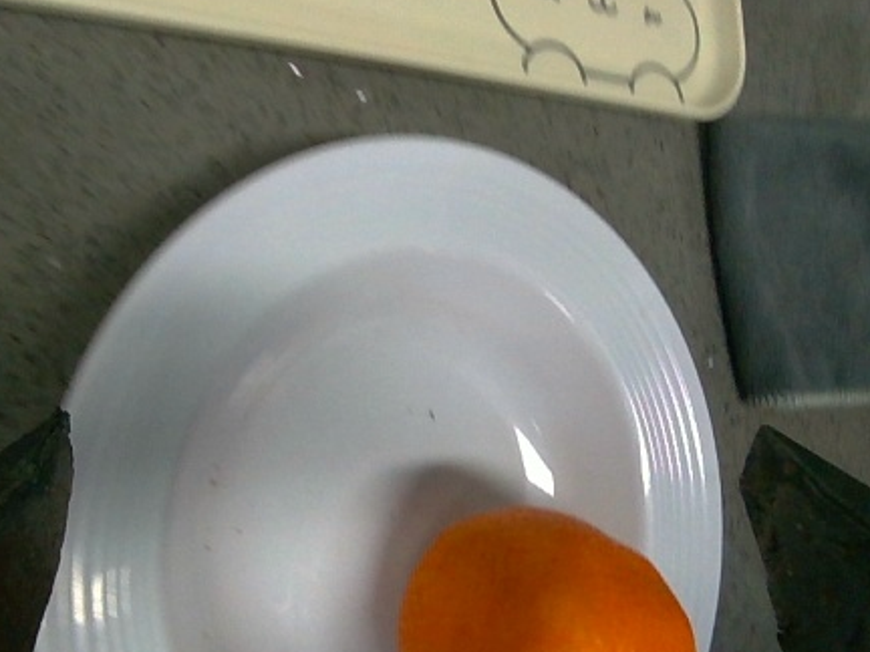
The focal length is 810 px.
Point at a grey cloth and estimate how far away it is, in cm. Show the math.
Position in the image: (806, 194)
Edges: (807, 120), (828, 403)
Size in pixels = √((828 - 807)² + (403 - 120)²) = 284 px
Physical size ≈ 12.5 cm
Distance from the camera = focal length × physical size / size in pixels = 810 × 12.5 / 284 = 35.7 cm
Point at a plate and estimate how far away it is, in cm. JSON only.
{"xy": [395, 341], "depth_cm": 24.3}
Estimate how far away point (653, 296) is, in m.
0.261
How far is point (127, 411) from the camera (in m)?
0.185
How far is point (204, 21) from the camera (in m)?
0.234
